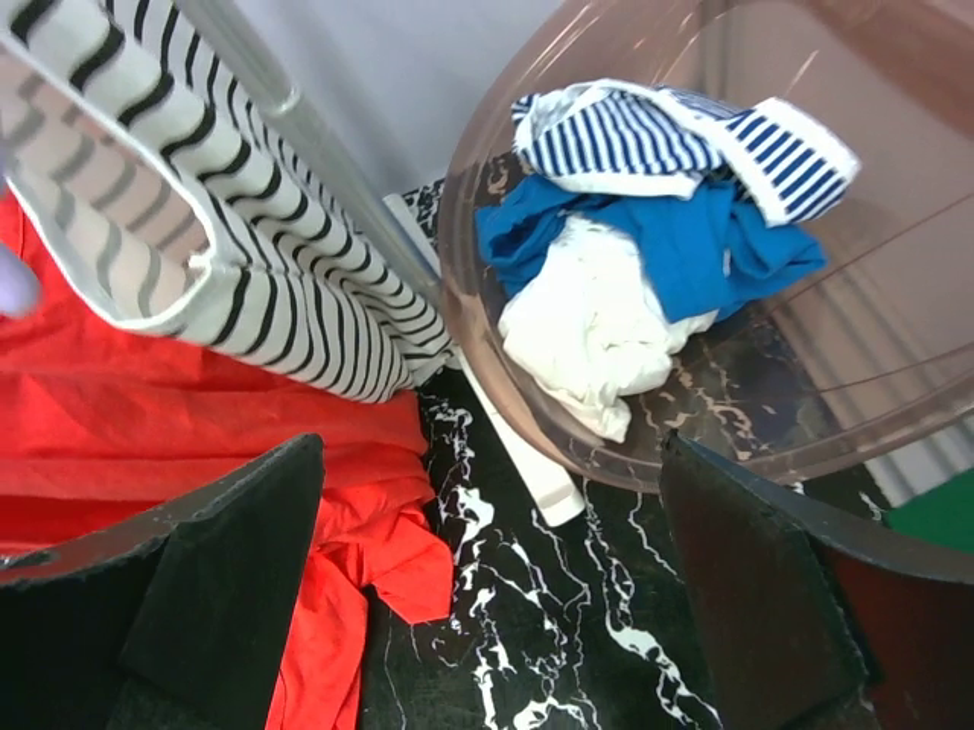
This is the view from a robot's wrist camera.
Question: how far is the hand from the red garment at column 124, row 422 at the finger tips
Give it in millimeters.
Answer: 190

